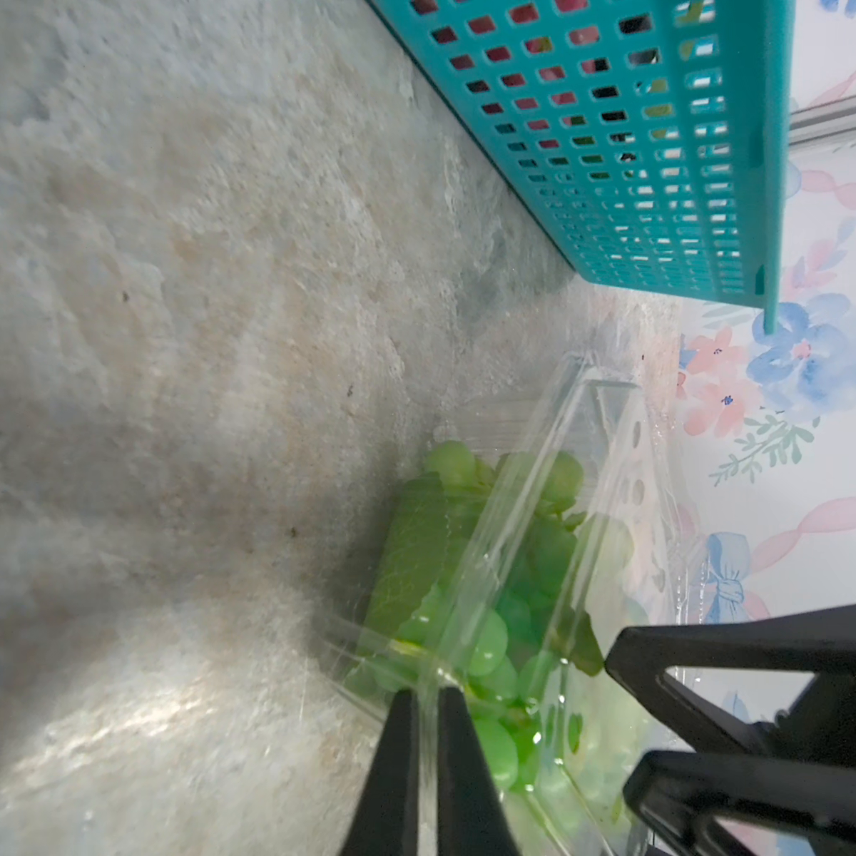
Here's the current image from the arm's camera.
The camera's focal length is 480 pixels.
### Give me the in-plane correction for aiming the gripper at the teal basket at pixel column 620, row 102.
60 millimetres right, then 108 millimetres up.

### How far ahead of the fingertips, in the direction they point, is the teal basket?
114 millimetres.

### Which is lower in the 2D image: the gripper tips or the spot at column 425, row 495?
The gripper tips.

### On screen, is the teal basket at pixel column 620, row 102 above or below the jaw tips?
Above.

